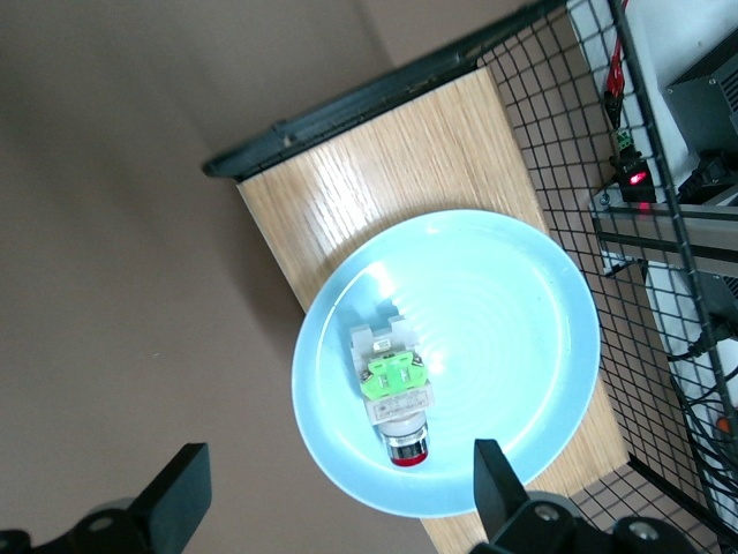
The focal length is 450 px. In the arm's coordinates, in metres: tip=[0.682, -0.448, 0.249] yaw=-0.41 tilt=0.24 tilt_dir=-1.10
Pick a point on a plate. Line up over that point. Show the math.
Plate: pixel (496, 300)
Spot straight below the gripper: (323, 355)
Error right in the picture ~ 0.107 m
Error up in the picture ~ 0.022 m
Picture right, in the arm's axes = (cos(yaw), sin(yaw)) = (cos(-0.41), sin(-0.41)) = (0.917, -0.399)
Picture up, in the arm's axes = (-sin(yaw), cos(yaw)) = (0.399, 0.917)
Move = error right * picture right + error up * picture up = 0.107 * (0.917, -0.399) + 0.022 * (0.399, 0.917) = (0.107, -0.023) m
Goal = tip + move = (0.682, -0.448) + (0.107, -0.023) = (0.789, -0.471) m
Length of the move = sqrt(0.107**2 + (-0.023)**2) = 0.109 m
Lined up before moving (within 0.02 m)? 0.109 >= 0.02, so no
